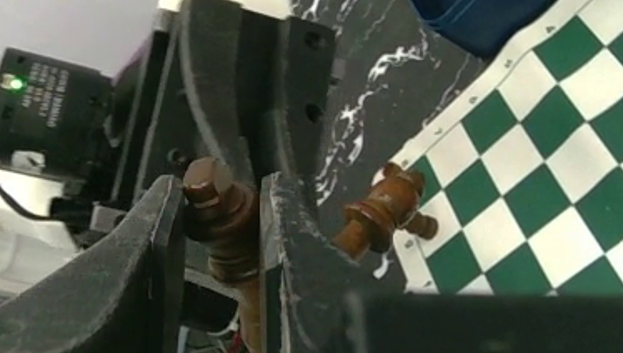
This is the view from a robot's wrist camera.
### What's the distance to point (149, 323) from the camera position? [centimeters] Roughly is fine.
8 centimeters

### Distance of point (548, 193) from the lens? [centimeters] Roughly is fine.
46 centimeters

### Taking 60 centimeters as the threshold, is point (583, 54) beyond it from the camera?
no

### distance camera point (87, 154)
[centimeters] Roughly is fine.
32 centimeters

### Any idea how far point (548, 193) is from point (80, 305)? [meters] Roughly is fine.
0.42 meters

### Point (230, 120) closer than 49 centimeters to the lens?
yes

